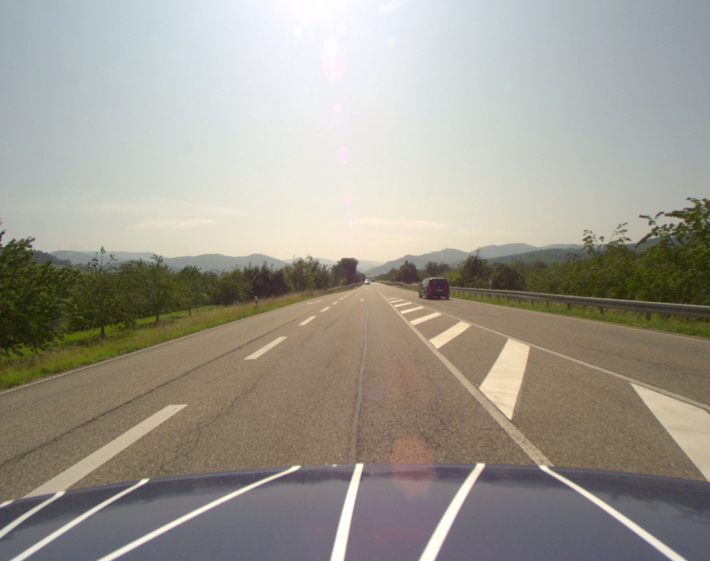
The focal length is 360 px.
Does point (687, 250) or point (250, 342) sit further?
point (687, 250)

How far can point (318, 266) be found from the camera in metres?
57.5

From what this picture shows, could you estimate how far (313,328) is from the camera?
523 inches

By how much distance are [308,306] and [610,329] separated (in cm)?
1865

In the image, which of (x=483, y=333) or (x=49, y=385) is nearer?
(x=49, y=385)

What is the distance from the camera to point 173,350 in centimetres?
1035

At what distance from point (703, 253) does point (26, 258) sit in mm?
32492

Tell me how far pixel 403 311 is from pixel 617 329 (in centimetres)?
917

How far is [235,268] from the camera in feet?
235

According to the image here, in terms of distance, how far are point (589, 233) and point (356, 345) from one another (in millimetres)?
21560

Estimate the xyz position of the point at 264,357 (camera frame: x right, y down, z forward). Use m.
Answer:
(-2.12, 1.81, 8.43)

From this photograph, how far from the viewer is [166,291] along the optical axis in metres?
36.5

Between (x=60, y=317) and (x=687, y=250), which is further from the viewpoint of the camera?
(x=60, y=317)

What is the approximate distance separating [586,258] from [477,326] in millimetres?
15430

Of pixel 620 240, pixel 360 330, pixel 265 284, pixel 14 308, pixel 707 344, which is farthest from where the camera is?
pixel 265 284

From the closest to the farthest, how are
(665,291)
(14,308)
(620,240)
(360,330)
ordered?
(360,330) → (665,291) → (14,308) → (620,240)

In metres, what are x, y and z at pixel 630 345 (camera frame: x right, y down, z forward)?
(6.56, 1.54, 8.38)

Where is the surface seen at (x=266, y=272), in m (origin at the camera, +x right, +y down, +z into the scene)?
(-19.25, -1.71, 78.45)

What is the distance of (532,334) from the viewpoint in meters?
9.98

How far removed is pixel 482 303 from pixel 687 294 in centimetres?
932

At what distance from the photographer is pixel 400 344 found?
930cm

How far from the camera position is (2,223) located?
20715 mm

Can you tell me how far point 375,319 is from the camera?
15.1 metres
